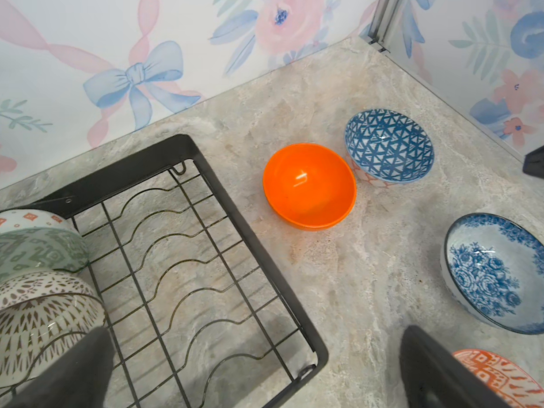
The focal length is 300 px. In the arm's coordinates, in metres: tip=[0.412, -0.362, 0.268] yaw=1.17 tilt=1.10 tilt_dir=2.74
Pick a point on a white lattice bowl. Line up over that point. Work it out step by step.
White lattice bowl: at (23, 322)
Going straight down, the gripper lands at: (251, 386)
Offset right in the picture ≈ -0.228 m
Offset up in the picture ≈ 0.049 m
Picture right, in the arm's axes = (cos(yaw), sin(yaw)) = (cos(1.17), sin(1.17)) = (0.390, 0.921)
Picture up, in the arm's axes = (-sin(yaw), cos(yaw)) = (-0.921, 0.390)
Move = offset right × picture right + offset up × picture up = -0.228 × (0.390, 0.921) + 0.049 × (-0.921, 0.390) = (-0.134, -0.191) m
Goal = tip + move = (0.412, -0.362) + (-0.134, -0.191) = (0.278, -0.553) m
Distance to move = √((-0.134)² + (-0.191)²) = 0.233 m
Already lined up (within 0.02 m)? 0.233 ≥ 0.02, so no
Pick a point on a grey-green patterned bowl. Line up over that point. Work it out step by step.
Grey-green patterned bowl: at (8, 254)
Going straight down, the gripper lands at: (251, 386)
Offset right in the picture ≈ -0.263 m
Offset up in the picture ≈ 0.110 m
Picture right, in the arm's axes = (cos(yaw), sin(yaw)) = (cos(1.17), sin(1.17)) = (0.390, 0.921)
Picture up, in the arm's axes = (-sin(yaw), cos(yaw)) = (-0.921, 0.390)
Move = offset right × picture right + offset up × picture up = -0.263 × (0.390, 0.921) + 0.110 × (-0.921, 0.390) = (-0.204, -0.199) m
Goal = tip + move = (0.412, -0.362) + (-0.204, -0.199) = (0.208, -0.561) m
Distance to move = √((-0.204)² + (-0.199)²) = 0.285 m
Already lined up (within 0.02 m)? 0.285 ≥ 0.02, so no
